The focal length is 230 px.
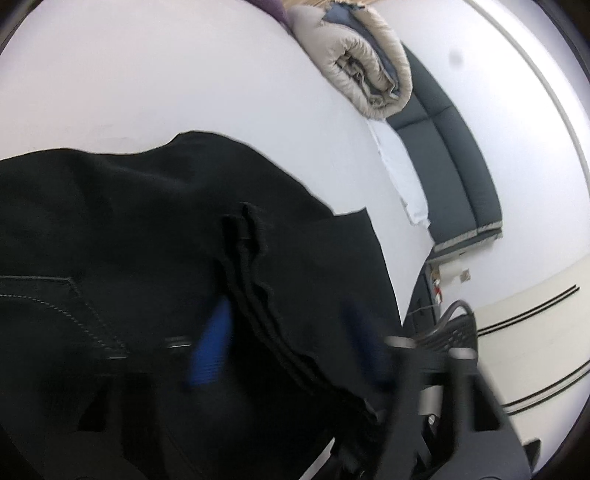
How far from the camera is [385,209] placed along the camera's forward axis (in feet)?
2.504

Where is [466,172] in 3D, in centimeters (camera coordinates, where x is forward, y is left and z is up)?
(121.9, -131.8, 50.4)

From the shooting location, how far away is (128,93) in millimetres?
152

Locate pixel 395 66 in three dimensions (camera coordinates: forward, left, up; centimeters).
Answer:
(79.9, -55.8, 89.3)

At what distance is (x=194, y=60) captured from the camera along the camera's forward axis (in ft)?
0.802

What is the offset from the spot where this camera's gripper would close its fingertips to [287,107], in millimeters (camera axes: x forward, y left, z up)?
(289, -1, 317)

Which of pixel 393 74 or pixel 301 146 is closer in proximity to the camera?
pixel 301 146

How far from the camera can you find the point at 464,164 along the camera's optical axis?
1221 millimetres

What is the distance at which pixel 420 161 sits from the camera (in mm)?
1399

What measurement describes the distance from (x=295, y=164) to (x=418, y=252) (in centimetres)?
102.1

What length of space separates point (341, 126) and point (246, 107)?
0.484 m

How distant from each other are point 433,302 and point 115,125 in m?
1.758

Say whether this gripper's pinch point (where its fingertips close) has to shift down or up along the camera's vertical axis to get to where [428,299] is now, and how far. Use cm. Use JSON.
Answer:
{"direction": "down", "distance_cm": 37.1}

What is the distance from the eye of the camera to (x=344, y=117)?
77.1 cm

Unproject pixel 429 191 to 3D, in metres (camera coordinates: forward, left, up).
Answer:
(1.391, -1.045, 0.365)

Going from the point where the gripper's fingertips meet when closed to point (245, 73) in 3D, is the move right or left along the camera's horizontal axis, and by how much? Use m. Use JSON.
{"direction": "left", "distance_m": 0.079}

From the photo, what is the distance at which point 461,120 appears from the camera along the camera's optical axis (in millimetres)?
1175

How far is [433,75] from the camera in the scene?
1.226 metres

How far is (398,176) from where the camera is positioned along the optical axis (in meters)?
1.151

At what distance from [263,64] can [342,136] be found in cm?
33.7

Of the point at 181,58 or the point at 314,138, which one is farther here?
the point at 314,138

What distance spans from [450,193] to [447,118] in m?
0.613

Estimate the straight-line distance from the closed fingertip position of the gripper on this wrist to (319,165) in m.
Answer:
0.371

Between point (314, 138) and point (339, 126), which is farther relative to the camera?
point (339, 126)

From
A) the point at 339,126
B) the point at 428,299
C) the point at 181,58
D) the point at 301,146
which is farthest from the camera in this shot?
the point at 428,299

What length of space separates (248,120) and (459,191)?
1659mm

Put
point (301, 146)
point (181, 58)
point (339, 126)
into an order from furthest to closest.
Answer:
point (339, 126) → point (301, 146) → point (181, 58)
